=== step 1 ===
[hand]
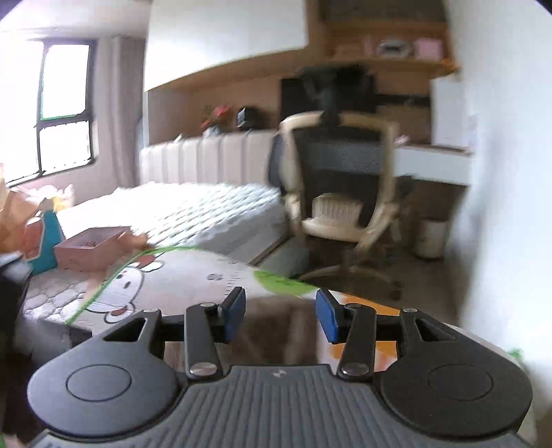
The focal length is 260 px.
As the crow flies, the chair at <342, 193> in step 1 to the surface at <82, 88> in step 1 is 2.9 m.
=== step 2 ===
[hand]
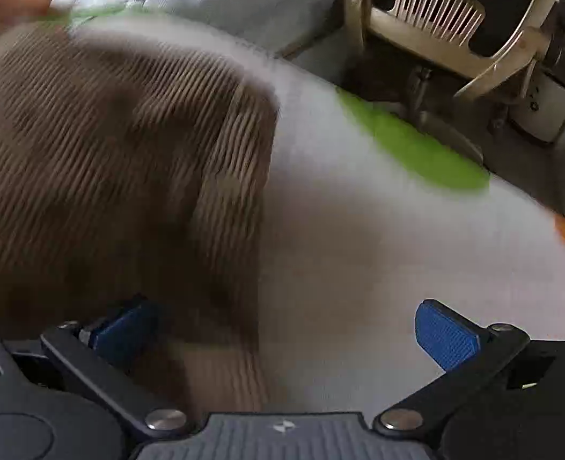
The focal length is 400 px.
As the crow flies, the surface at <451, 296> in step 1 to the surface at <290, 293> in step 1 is 1.2 m.
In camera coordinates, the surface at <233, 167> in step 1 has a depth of 1.6 m.
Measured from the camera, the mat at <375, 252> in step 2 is 0.2 m away.
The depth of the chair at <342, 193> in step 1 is 1.0 m.
